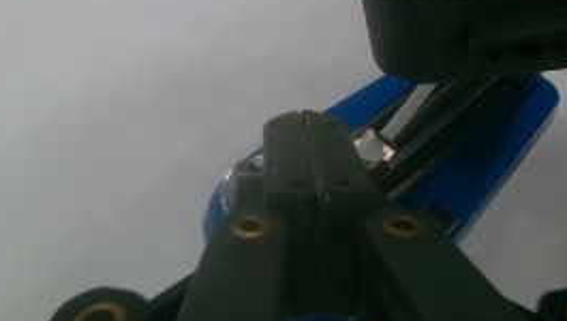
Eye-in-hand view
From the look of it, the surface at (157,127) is 6.2 inches from the camera.
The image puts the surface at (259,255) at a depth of 2.5 inches.
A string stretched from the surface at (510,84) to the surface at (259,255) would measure 5.0 inches.
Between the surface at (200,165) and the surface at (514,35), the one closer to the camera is the surface at (514,35).
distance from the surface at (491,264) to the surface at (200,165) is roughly 3.6 inches
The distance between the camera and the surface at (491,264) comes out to 5.5 inches.
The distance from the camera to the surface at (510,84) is 6.1 inches.
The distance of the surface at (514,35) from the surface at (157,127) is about 4.5 inches.
